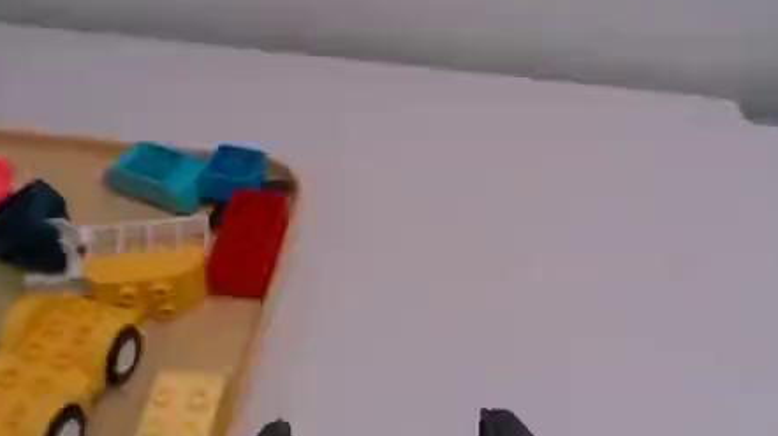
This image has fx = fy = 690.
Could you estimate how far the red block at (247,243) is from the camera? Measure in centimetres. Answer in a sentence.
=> The depth of the red block at (247,243) is 38.2 cm.
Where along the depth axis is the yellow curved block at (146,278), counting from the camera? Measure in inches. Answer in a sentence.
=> The distance between the lens and the yellow curved block at (146,278) is 13.7 in.
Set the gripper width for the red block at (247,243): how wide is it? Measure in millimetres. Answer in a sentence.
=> The red block at (247,243) measures 37 mm across.
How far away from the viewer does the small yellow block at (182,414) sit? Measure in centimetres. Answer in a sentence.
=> Seen from the camera, the small yellow block at (182,414) lies at a depth of 30.8 cm.
